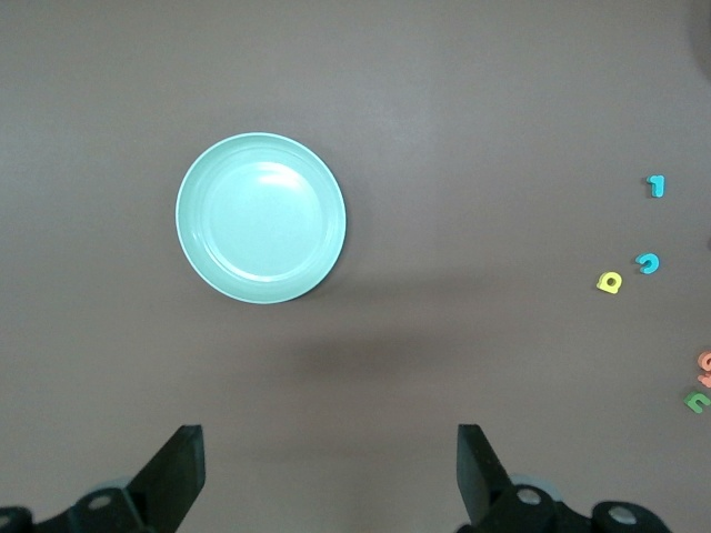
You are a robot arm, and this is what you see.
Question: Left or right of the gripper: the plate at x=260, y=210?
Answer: Left

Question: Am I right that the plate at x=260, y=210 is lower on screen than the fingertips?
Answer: No

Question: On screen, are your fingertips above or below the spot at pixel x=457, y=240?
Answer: Below

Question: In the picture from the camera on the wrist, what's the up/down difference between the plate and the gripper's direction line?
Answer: Up by 10.4 cm

